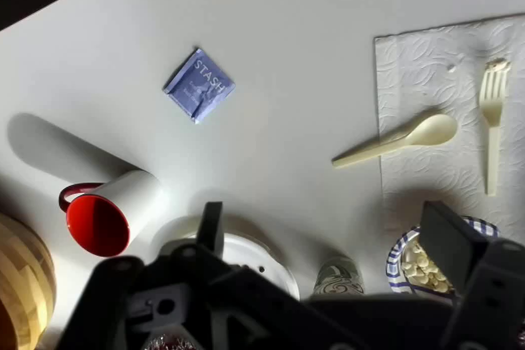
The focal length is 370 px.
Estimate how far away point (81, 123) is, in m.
0.543
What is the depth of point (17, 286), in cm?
54.0
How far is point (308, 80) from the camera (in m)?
0.444
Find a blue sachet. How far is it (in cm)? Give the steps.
Position in the image: (199, 87)
Edges: (179, 105), (217, 67)
Span in the image = sqrt((217 - 179)^2 + (105 - 67)^2) = 54 px
Real span: about 7.3 cm
Depth = focal length * real span / span in the image = 370 * 7.3 / 54 = 50.0 cm
